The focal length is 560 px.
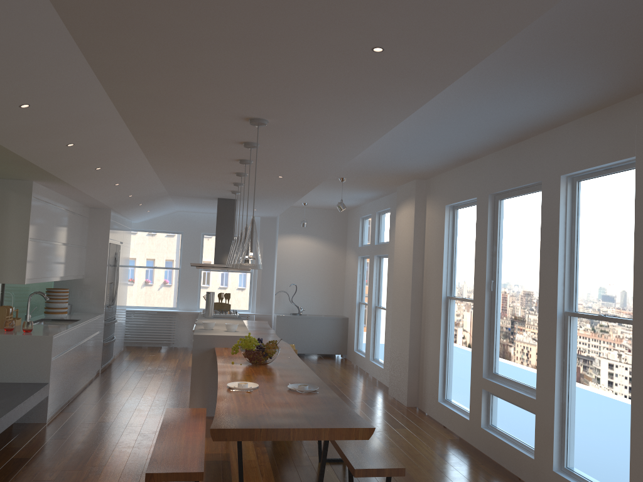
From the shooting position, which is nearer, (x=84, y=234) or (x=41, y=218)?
(x=41, y=218)

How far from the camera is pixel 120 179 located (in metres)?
5.85

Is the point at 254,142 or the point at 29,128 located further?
the point at 254,142

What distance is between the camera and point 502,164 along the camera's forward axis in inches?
195

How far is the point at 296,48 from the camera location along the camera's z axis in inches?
97.1

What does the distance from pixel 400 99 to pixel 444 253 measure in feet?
10.6

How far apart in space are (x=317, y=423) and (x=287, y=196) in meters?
4.67

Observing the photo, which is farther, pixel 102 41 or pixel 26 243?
pixel 26 243

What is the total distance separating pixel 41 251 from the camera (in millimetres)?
5658

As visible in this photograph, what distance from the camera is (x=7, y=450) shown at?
4432 millimetres

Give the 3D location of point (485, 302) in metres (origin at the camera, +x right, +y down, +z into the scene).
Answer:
(1.50, 0.57, 5.10)

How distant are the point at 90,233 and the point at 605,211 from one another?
21.2ft

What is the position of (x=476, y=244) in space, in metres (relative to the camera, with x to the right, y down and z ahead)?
(1.49, 0.03, 5.32)

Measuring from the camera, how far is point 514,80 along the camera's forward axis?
324 cm

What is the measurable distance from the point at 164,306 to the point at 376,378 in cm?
446

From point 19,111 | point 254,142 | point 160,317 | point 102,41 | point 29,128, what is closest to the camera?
point 102,41

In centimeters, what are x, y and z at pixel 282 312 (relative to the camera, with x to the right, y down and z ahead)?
(-71, 132, 1024)

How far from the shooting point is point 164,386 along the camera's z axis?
6983 millimetres

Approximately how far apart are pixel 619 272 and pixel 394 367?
387 centimetres

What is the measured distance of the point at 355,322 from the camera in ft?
31.4

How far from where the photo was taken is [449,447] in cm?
508

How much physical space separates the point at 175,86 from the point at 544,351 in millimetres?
3173

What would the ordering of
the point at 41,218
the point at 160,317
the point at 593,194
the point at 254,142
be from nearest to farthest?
the point at 593,194, the point at 254,142, the point at 41,218, the point at 160,317
